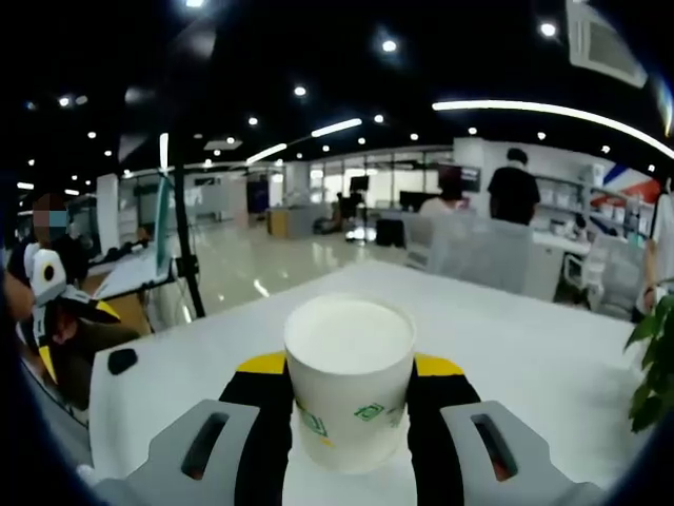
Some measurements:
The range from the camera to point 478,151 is 3.83 metres.
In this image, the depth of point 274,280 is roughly 3.03 metres.
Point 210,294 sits 2.54 metres from the camera.
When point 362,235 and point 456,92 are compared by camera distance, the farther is point 362,235.
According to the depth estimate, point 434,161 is 5.01 metres from the camera.
